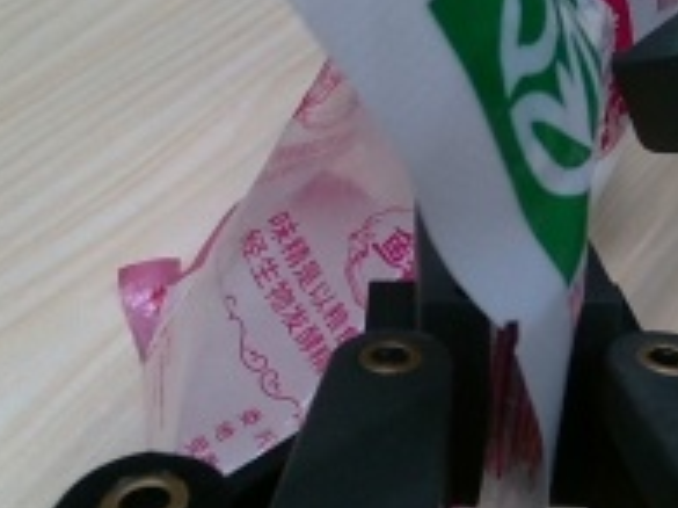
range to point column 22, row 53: 30.4 cm
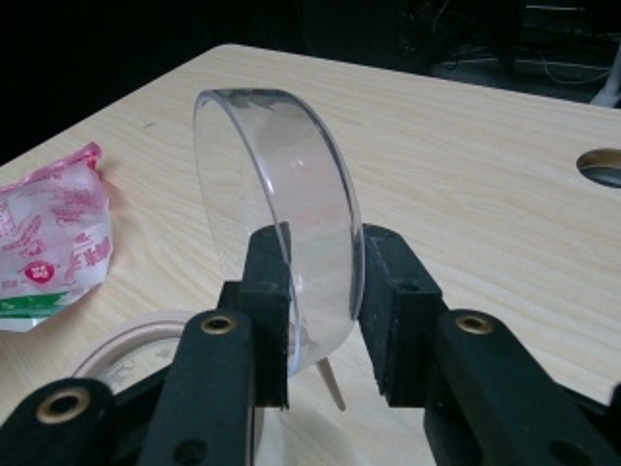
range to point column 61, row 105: 102.3 cm
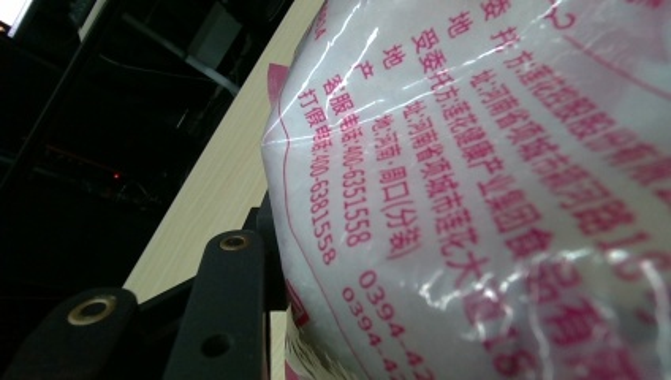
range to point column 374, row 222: 6.7 cm
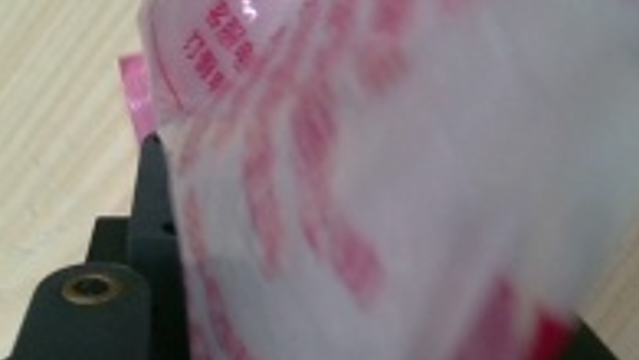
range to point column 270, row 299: 7.3 cm
